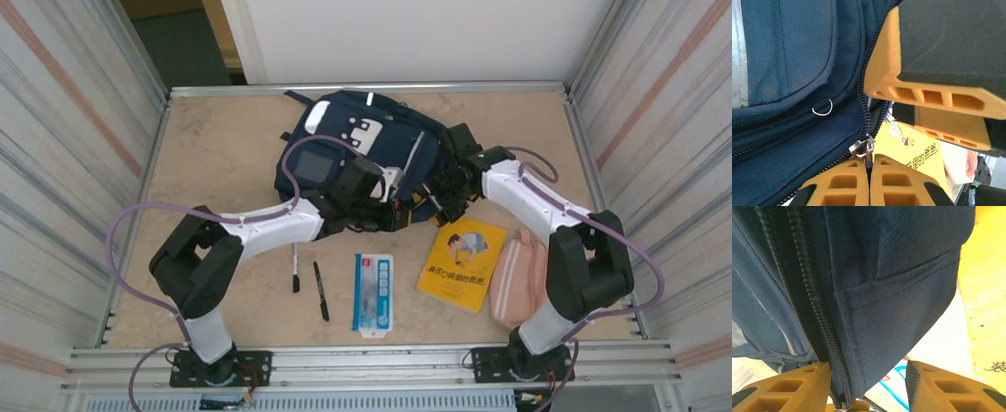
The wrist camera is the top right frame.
The range from the camera to the spot at pixel <912, 158> is 0.238 m.
In this image, the depth of the spot at pixel <958, 143> is roughly 0.103 m.
As for the spot at pixel <836, 96> and the spot at pixel <809, 187>, the farther away is the spot at pixel <836, 96>.
In this image, the depth of the spot at pixel <836, 104> is roughly 0.122 m.
The distance separating the spot at pixel <934, 55> and the spot at pixel <836, 104> is roughly 0.086 m.
The distance between the lens and the spot at pixel <900, 24> is 0.062 m.
Relative to the camera, the spot at pixel <934, 55> sits at a depth of 0.049 m.
